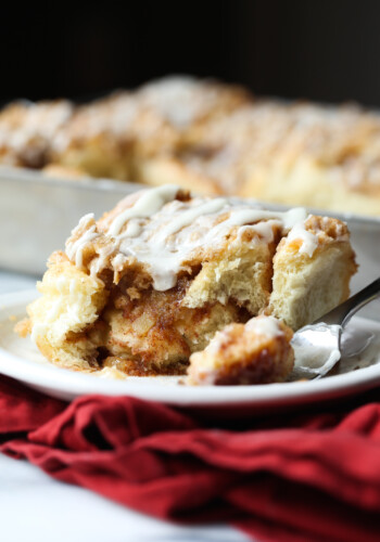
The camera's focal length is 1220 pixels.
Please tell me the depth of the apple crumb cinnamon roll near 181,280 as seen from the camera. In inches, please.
14.3
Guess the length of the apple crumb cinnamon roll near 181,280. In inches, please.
4.0
